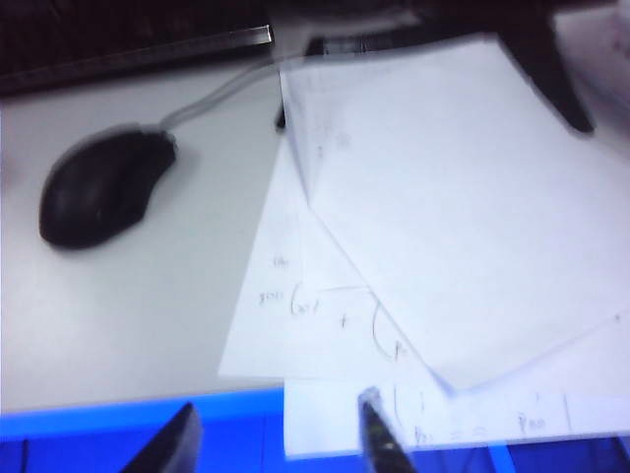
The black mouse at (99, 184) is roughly 6.7 centimeters across.
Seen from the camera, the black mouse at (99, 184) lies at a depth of 28.2 centimeters.
